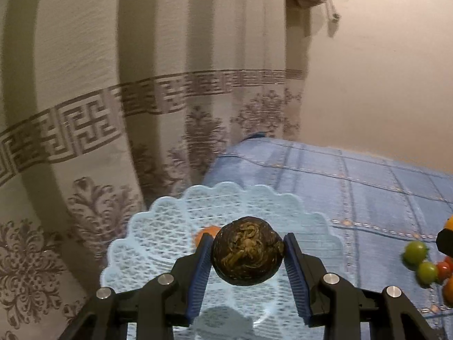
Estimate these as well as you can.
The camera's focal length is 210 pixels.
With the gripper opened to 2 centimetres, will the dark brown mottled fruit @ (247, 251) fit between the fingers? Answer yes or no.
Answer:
no
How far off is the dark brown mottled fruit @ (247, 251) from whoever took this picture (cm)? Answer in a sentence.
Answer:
Relative to the camera, the dark brown mottled fruit @ (247, 251) sits at a depth of 10.4 centimetres.
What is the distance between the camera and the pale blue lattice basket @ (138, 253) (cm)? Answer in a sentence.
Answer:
The pale blue lattice basket @ (138, 253) has a depth from the camera of 19.2 centimetres.
